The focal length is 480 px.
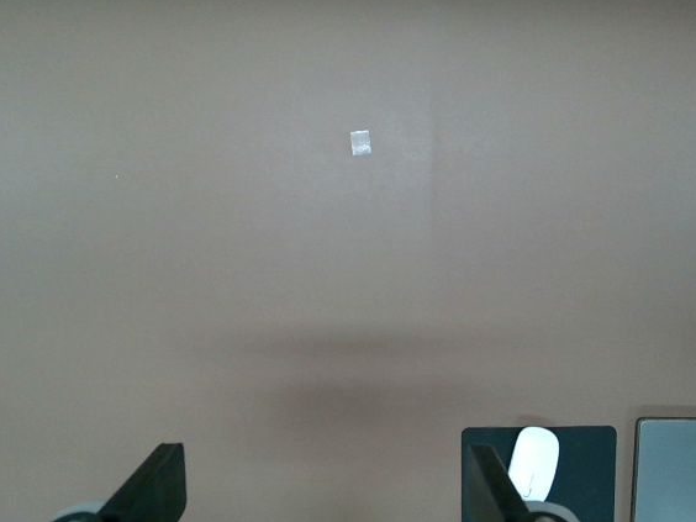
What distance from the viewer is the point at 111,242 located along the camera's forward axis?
651 mm

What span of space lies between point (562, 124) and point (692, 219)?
206 mm

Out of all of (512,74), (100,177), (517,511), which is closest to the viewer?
(517,511)

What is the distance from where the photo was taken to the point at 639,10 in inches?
22.76

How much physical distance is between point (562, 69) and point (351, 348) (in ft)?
1.45

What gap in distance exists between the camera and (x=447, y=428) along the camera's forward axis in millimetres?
640

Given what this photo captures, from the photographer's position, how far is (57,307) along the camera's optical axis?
664mm

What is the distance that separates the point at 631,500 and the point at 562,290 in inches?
12.14

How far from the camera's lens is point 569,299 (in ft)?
2.02

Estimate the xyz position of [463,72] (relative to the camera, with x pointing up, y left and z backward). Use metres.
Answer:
(0.236, -0.144, -0.599)

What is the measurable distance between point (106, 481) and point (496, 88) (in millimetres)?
758

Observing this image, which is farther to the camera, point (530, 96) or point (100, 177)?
point (100, 177)

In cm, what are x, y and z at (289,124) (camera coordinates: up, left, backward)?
(17.6, 7.5, -62.0)

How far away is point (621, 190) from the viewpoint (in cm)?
59.8

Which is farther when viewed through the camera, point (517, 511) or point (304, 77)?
point (304, 77)

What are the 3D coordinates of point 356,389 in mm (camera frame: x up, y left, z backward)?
(-174, -11, -644)

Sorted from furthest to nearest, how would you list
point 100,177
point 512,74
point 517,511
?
point 100,177 → point 512,74 → point 517,511

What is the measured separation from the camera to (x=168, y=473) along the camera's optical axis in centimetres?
13.6

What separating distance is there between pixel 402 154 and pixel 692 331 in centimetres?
44.2

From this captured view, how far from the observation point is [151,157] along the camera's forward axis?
2.090 ft

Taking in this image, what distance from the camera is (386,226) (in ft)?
2.04

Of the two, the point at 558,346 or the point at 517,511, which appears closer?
the point at 517,511

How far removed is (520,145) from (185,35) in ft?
1.47
